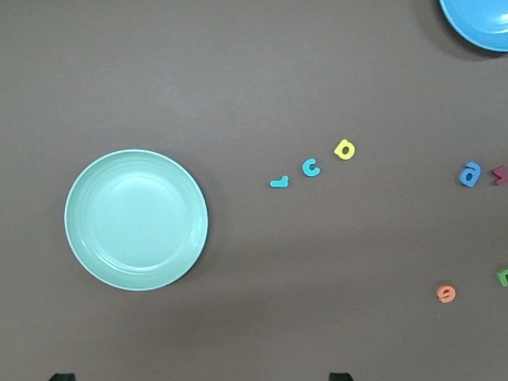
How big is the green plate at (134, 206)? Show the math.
Real size ≈ 19.8 cm
Edges: (65, 220), (207, 220)
Size in pixels = 207 - 65 = 142 px
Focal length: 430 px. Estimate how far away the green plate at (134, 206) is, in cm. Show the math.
Distance from the camera = focal length × real size / size in pixels = 430 × 19.8 / 142 = 60.0 cm
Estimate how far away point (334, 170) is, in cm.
61.1
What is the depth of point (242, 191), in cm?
61.1
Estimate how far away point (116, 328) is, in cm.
63.5
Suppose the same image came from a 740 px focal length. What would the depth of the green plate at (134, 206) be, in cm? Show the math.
Distance from the camera = focal length × real size / size in pixels = 740 × 19.8 / 142 = 103.2 cm
